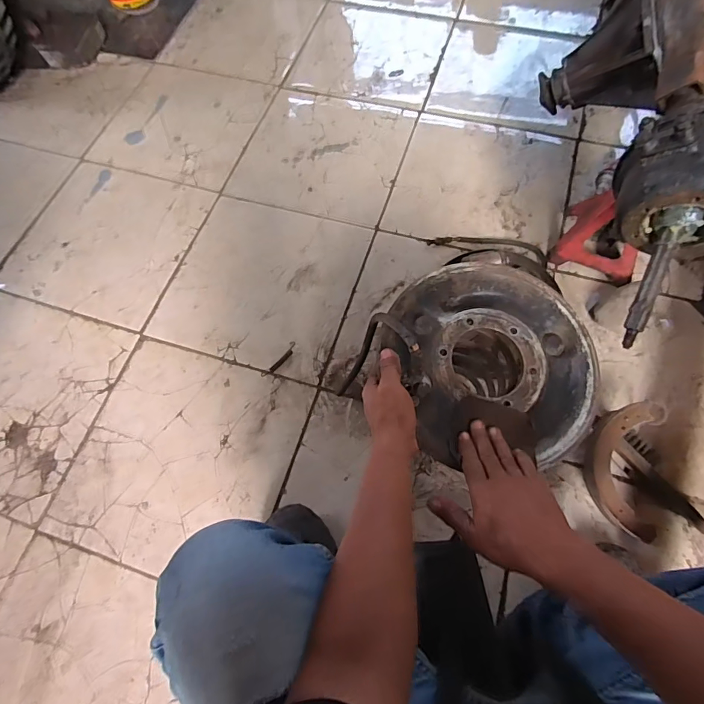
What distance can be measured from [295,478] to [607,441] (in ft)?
1.82

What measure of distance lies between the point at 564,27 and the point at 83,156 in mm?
1406

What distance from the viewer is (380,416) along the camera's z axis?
474mm

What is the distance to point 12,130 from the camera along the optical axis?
122.4 centimetres

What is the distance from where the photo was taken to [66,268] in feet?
3.31

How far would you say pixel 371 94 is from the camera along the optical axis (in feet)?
3.94

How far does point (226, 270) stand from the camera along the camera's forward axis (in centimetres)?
99.6

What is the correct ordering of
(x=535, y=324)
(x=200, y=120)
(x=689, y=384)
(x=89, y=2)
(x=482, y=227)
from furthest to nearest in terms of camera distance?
(x=89, y=2)
(x=200, y=120)
(x=482, y=227)
(x=689, y=384)
(x=535, y=324)

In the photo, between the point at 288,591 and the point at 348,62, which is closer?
the point at 288,591

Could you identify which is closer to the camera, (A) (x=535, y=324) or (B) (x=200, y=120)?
(A) (x=535, y=324)

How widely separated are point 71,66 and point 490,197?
1294 mm

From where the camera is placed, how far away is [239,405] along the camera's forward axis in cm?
86.0

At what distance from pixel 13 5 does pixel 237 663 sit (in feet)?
5.67

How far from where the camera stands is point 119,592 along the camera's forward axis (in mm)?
727

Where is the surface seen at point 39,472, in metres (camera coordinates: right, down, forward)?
(-0.598, 0.230, 0.833)

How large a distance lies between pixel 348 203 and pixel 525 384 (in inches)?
26.72

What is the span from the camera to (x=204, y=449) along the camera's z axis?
0.83 metres

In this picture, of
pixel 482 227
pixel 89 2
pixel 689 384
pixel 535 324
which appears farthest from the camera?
pixel 89 2

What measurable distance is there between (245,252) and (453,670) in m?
0.87

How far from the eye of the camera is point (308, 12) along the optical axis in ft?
4.43

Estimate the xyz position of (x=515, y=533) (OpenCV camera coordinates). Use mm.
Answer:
(148, 164, 393)

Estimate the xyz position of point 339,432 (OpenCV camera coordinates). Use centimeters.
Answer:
(-2.5, 15.3, 82.7)
